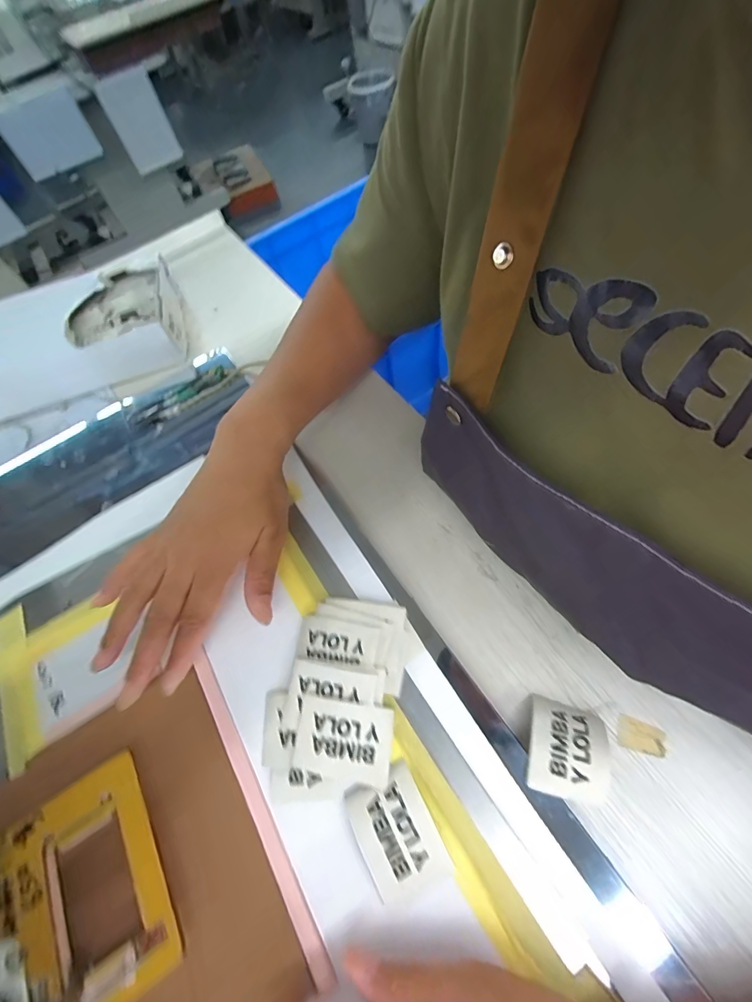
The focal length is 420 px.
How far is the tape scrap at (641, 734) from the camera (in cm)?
25.2
